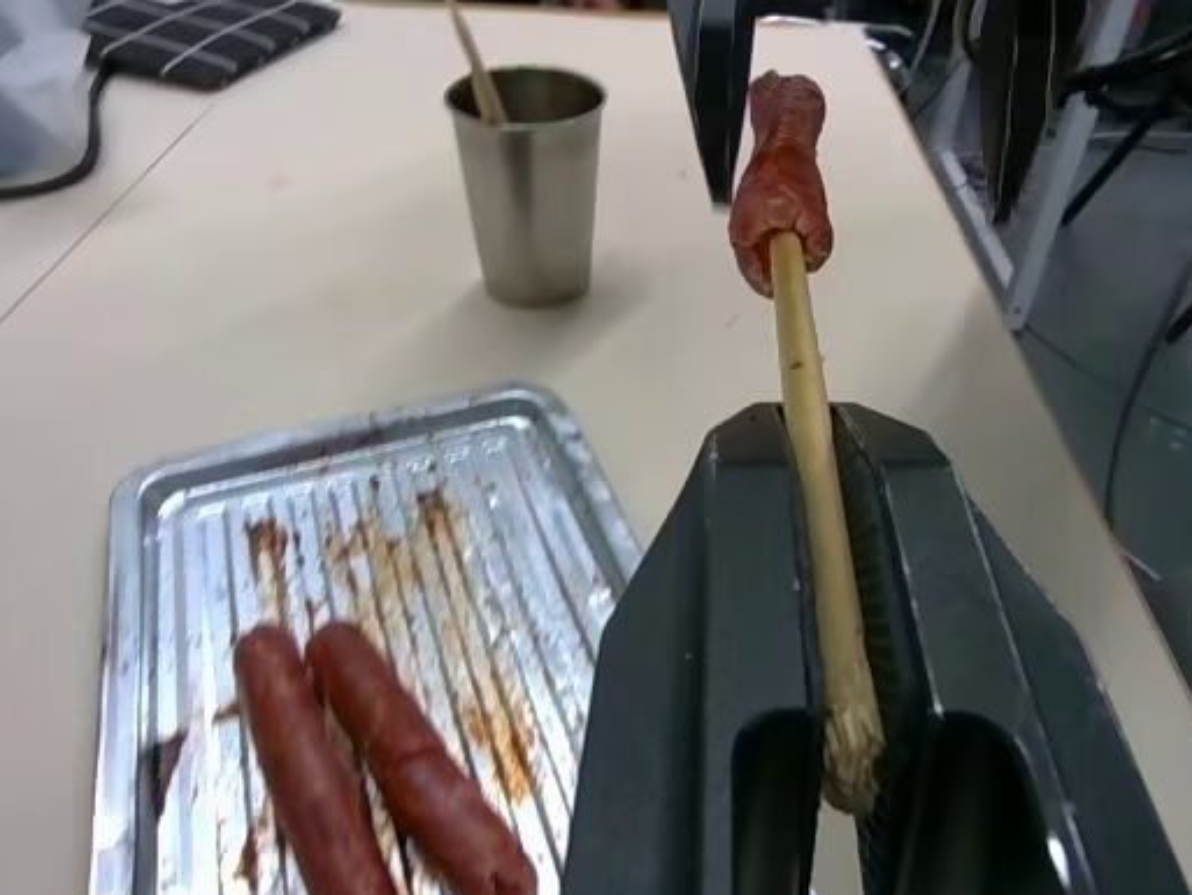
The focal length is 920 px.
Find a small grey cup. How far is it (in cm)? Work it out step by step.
Pixel: (535, 177)
Opposite edges: (525, 68), (525, 305)
Size in the image = 305 - 68 = 237 px
Actual size ~ 9.8 cm
Depth = focal length * actual size / size in the image = 920 * 9.8 / 237 = 38.0 cm
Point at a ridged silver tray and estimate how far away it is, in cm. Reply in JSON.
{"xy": [161, 582], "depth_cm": 26.0}
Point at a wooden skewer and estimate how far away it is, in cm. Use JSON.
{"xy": [800, 345], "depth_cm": 10.3}
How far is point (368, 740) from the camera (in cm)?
21.6
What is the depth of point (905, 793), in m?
0.061
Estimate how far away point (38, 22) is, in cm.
46.8
